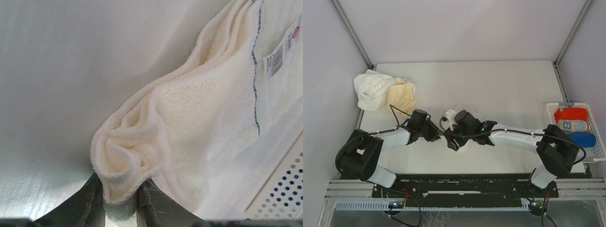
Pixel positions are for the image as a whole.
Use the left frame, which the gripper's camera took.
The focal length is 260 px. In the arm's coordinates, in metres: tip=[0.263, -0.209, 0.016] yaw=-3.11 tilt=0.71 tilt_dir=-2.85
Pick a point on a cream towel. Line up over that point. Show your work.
Cream towel: at (203, 112)
Spot straight below the gripper: (110, 163)
Offset right in the image ≈ 0.063 m
Offset up in the image ≈ 0.019 m
Image right, in the arm's axes = (cos(yaw), sin(yaw)) = (cos(-3.11), sin(-3.11)) = (-1.000, -0.032)
Image up, in the arm's axes = (-sin(yaw), cos(yaw)) = (0.032, -1.000)
Move = offset right × image right + offset up × image up = 0.063 × (-1.000, -0.032) + 0.019 × (0.032, -1.000) = (-0.062, -0.021) m
Target = tip + move = (0.263, -0.209) + (-0.062, -0.021) = (0.201, -0.230) m
Length of the move = √((-0.062)² + (-0.021)²) = 0.065 m
Lined up already (within 0.02 m)? 0.065 ≥ 0.02, so no
